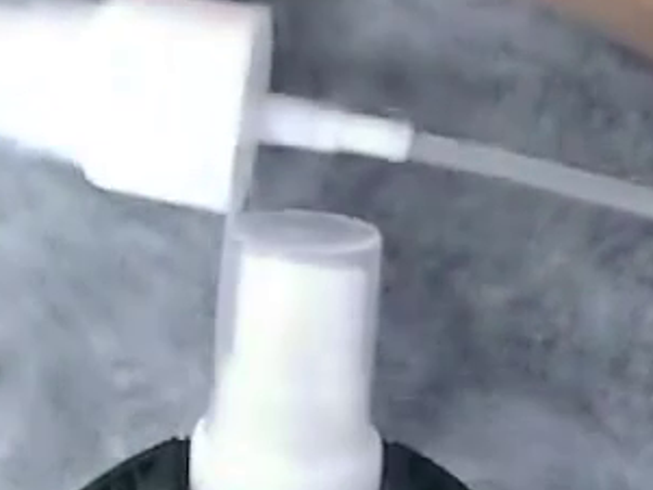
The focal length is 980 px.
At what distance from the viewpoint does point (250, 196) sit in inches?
5.17

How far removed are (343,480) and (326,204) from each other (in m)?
0.037

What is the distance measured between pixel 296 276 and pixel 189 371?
3.7 cm

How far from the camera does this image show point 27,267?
13.4 cm

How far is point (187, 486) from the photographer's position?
12.0 cm

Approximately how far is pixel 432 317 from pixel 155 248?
3.9 cm

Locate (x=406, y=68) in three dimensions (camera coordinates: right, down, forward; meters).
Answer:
(0.010, -0.022, 0.126)

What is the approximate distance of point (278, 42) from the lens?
0.125 metres

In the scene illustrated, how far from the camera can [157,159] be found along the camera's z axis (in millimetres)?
111

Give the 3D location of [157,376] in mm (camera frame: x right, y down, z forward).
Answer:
(-24, 19, 138)

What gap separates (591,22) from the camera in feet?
0.406

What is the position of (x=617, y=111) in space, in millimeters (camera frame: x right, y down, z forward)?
(36, -17, 128)

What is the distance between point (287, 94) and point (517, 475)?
64 millimetres

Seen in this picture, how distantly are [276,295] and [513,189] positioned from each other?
3.9 cm

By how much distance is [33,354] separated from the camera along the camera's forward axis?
13.7 centimetres

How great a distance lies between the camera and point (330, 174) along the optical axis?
0.426 feet

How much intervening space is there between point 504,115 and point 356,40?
21mm

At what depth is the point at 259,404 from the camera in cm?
11.3
